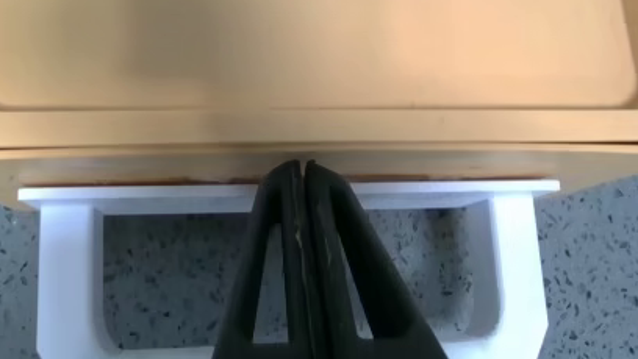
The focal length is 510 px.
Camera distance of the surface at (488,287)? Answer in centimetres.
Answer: 15.9
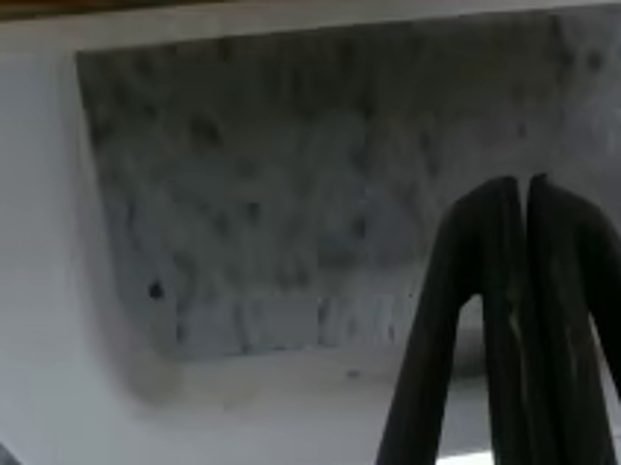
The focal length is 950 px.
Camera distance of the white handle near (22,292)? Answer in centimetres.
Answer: 10.3
